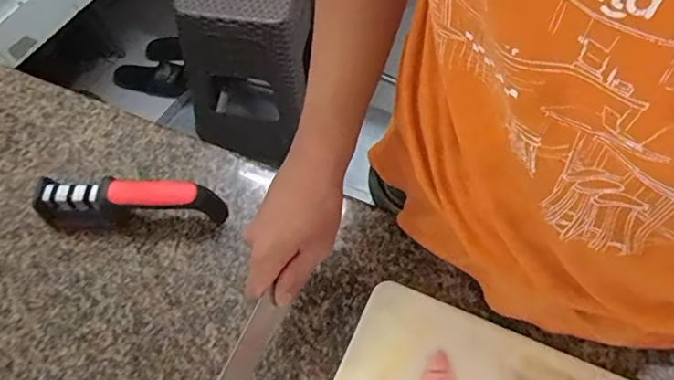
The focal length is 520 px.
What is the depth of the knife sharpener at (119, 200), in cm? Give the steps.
Edge pixels: (32, 205), (228, 206)
True size ≈ 22.4 cm
Apparent size = sqrt((228 - 32)^2 + (206 - 205)^2) = 196 px
Distance = focal length * true size / apparent size = 520 * 22.4 / 196 = 59.4 cm
